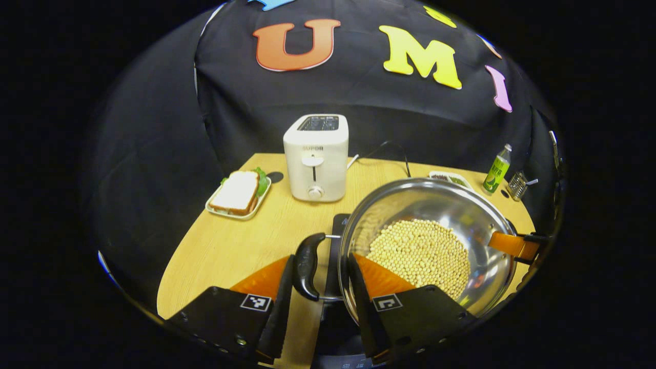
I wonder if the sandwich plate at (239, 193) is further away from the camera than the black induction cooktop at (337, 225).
yes

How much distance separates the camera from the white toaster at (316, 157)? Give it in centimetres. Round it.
Depth: 27 cm.

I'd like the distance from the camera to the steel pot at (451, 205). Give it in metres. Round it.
That's 0.22 m.

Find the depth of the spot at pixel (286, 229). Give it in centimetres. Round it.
It's roughly 29 cm from the lens.

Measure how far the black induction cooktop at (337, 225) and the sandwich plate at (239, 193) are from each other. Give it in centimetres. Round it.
Close to 21 cm.

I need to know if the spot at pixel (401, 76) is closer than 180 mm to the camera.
no

